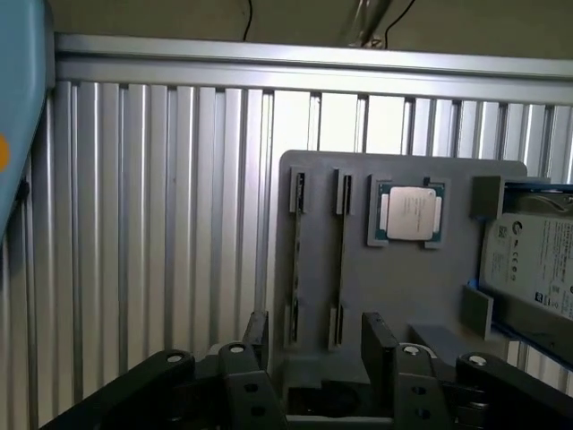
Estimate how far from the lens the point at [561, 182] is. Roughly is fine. roughly 30 centimetres
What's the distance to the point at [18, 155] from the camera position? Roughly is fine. roughly 25 centimetres
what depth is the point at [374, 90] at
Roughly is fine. roughly 29 centimetres
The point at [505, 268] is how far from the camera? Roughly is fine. roughly 26 centimetres
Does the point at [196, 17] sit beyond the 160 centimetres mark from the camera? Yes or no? no
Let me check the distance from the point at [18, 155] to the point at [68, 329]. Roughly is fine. roughly 15 centimetres
